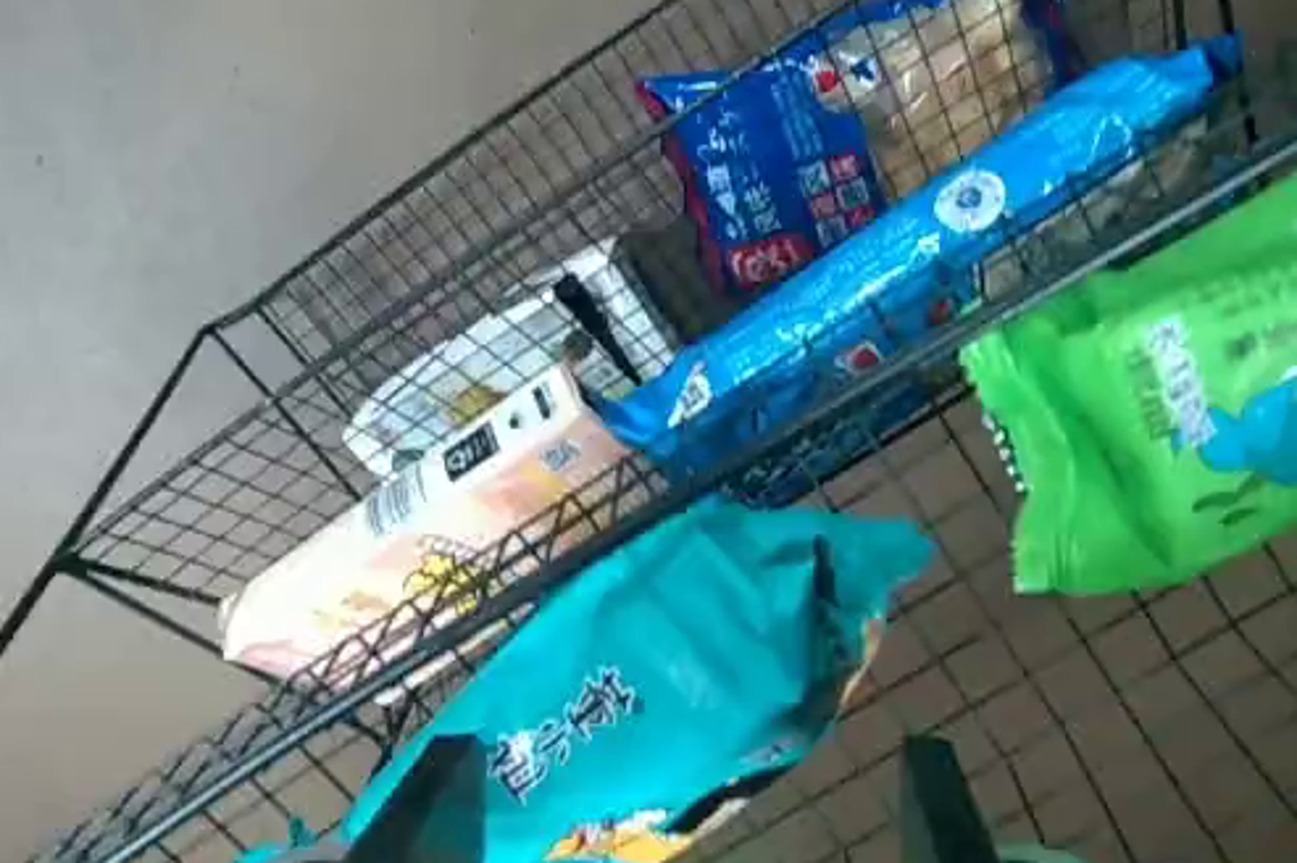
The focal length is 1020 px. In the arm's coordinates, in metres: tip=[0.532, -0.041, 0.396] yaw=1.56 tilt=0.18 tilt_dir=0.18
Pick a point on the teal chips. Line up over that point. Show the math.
Teal chips: pixel (656, 682)
Where the gripper would land: (697, 769)
Error right in the image ≈ -0.005 m
Error up in the image ≈ 0.017 m
Image right, in the arm's axes = (cos(yaw), sin(yaw)) = (cos(1.56), sin(1.56)) = (0.011, 1.000)
Image up, in the arm's axes = (-sin(yaw), cos(yaw)) = (-1.000, 0.011)
Move = error right × image right + error up × image up = -0.005 × (0.011, 1.000) + 0.017 × (-1.000, 0.011) = (-0.017, -0.005) m
Goal = tip + move = (0.532, -0.041) + (-0.017, -0.005) = (0.515, -0.046) m
Length of the move = √((-0.017)² + (-0.005)²) = 0.018 m
Lined up before the move (within 0.02 m)? 0.018 < 0.02, so yes
